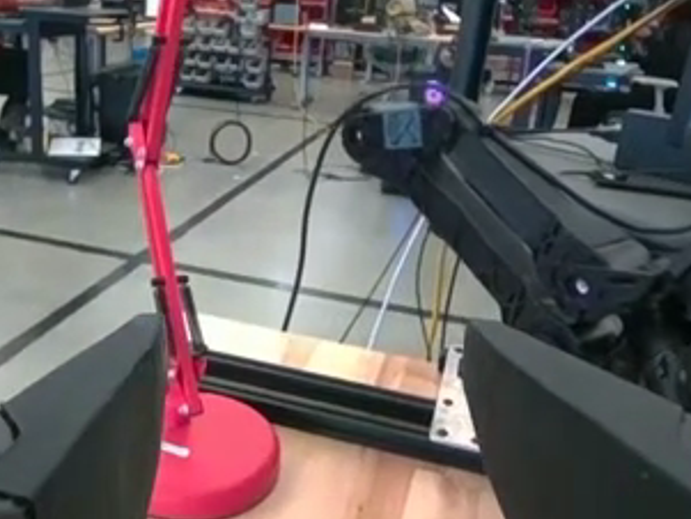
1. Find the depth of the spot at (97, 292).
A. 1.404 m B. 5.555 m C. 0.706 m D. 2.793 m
D
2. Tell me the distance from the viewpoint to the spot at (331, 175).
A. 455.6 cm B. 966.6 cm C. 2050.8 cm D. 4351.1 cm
A
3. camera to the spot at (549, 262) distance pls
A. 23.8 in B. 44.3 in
A
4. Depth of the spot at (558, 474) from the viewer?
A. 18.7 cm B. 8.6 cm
B
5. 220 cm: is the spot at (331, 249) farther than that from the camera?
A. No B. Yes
B
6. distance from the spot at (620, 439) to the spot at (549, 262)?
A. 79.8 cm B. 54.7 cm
B
